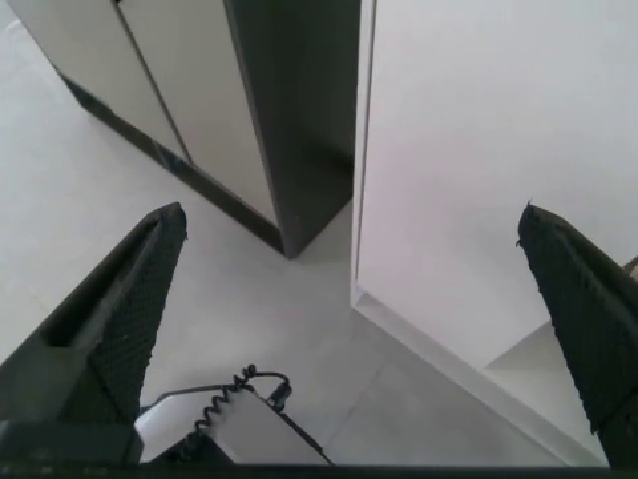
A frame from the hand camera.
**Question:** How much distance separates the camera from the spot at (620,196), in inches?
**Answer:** 10.9

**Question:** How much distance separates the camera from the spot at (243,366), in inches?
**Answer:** 35.9

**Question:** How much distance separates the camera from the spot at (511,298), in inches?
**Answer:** 17.8

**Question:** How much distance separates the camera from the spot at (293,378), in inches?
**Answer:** 35.1

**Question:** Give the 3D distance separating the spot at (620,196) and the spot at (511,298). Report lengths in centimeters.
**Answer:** 19.6

